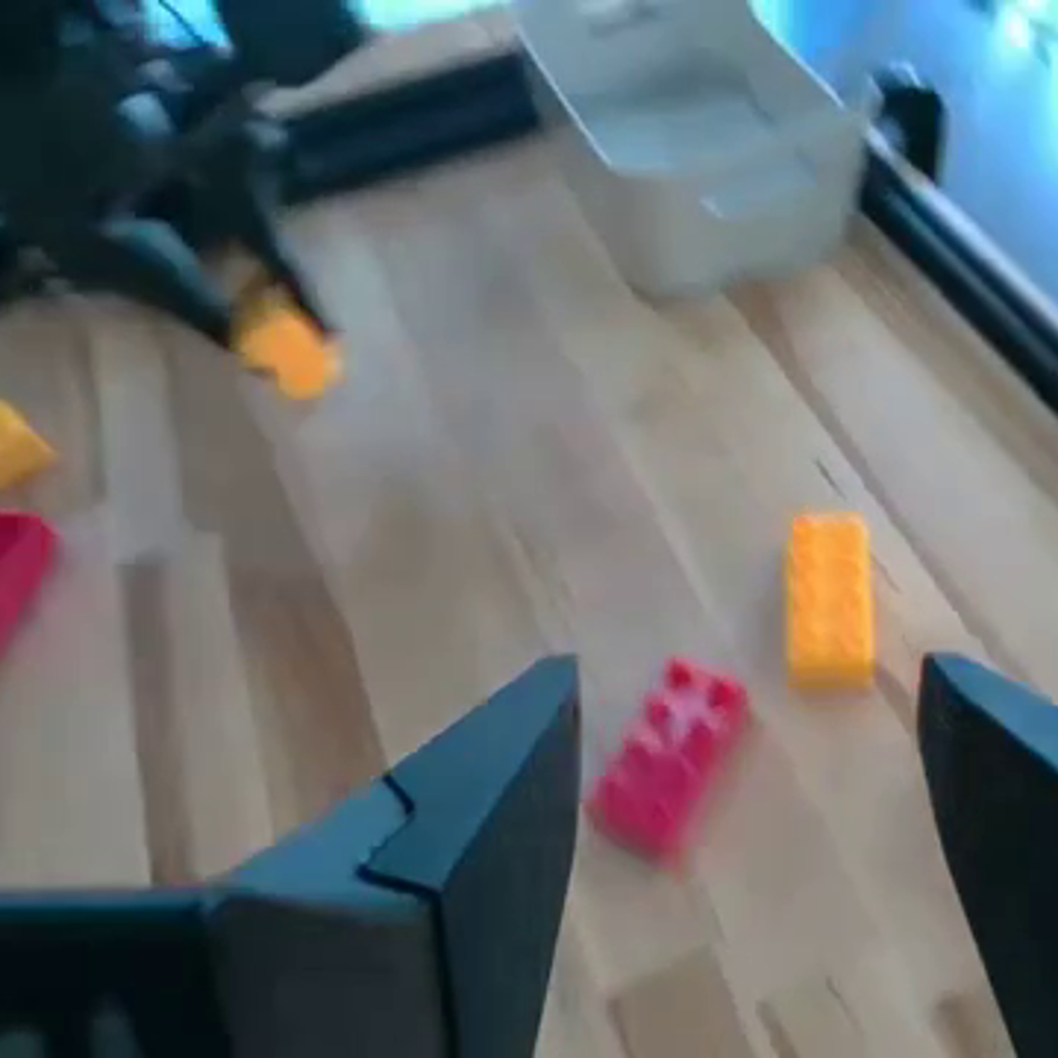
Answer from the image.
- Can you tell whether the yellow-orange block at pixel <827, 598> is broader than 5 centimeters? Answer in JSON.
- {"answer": false}
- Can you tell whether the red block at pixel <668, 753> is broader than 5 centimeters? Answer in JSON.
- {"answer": false}
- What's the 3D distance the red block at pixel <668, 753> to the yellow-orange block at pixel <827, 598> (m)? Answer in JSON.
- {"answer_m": 0.085}
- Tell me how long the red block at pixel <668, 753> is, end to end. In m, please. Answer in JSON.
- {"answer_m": 0.066}
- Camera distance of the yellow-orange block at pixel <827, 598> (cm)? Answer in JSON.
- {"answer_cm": 35.8}
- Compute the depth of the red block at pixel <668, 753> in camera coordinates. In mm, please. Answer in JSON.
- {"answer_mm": 326}
